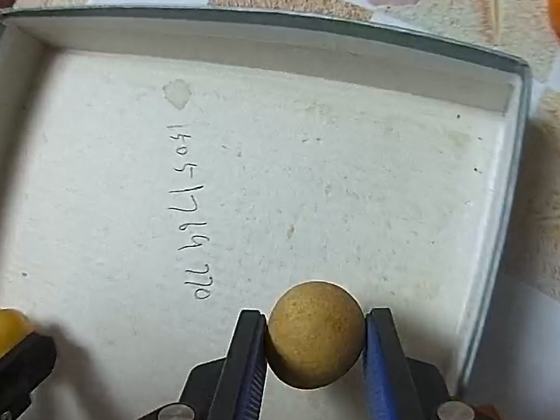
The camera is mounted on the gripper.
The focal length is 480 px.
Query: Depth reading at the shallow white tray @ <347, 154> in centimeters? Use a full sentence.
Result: The shallow white tray @ <347, 154> is at a depth of 15.2 centimeters.
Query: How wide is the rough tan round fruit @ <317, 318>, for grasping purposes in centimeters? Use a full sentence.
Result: Measured across, the rough tan round fruit @ <317, 318> comes to 2.2 centimeters.
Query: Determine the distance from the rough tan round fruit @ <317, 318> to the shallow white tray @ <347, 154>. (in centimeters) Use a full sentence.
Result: The distance from the rough tan round fruit @ <317, 318> to the shallow white tray @ <347, 154> is 6.2 centimeters.
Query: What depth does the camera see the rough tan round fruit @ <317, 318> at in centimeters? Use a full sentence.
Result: Relative to the camera, the rough tan round fruit @ <317, 318> sits at a depth of 10.7 centimeters.
